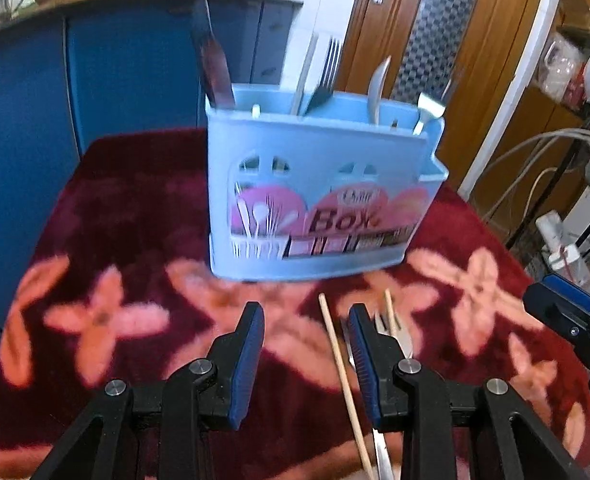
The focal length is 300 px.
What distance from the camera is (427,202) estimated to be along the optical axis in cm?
23.6

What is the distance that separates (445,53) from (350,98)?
139.3 cm

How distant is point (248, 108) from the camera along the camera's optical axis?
0.199 m

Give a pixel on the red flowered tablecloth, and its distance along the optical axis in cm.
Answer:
[119, 252], 23.4 cm

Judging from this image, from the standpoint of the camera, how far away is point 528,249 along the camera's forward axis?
1.513ft

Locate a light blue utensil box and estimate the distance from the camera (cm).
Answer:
[326,190], 18.9 cm

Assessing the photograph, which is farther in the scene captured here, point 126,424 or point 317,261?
point 317,261

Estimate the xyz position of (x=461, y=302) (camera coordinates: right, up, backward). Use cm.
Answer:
(16.2, -6.3, -25.3)

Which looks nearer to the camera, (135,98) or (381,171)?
(381,171)

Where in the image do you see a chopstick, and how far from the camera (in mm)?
[346,387], 180 mm

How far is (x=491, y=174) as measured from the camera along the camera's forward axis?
118.3 centimetres

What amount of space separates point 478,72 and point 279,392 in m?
1.603

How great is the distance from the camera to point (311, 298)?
23.5 centimetres

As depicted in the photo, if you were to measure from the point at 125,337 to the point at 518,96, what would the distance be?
1665mm

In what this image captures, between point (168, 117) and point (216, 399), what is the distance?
86.7 centimetres

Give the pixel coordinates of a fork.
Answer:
[404, 343]

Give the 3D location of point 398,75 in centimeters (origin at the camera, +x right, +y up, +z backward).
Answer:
(52.1, 84.0, -127.3)

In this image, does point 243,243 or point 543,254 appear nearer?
point 243,243

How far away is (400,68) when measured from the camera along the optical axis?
4.092 ft

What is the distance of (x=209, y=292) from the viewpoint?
22.4 cm

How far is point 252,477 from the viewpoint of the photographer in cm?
13.0
